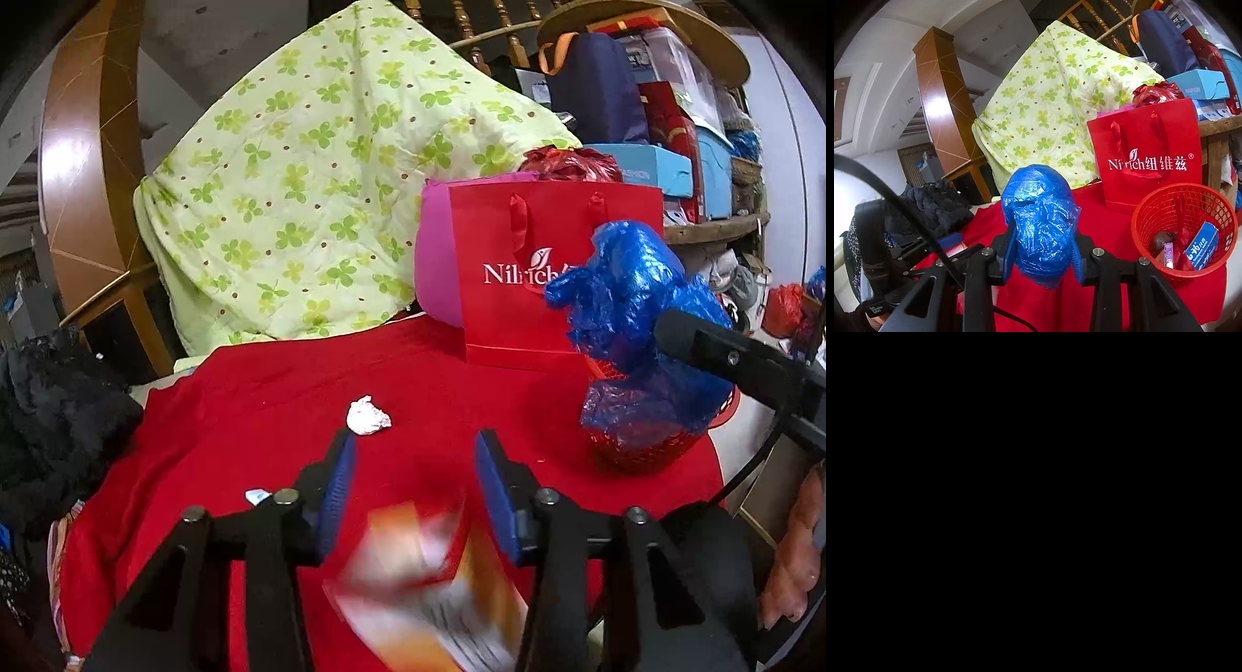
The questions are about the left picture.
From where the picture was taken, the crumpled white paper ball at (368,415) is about 49.3 cm away.
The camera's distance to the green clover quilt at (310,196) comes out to 97.1 cm.
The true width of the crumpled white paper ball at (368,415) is 6.1 cm.
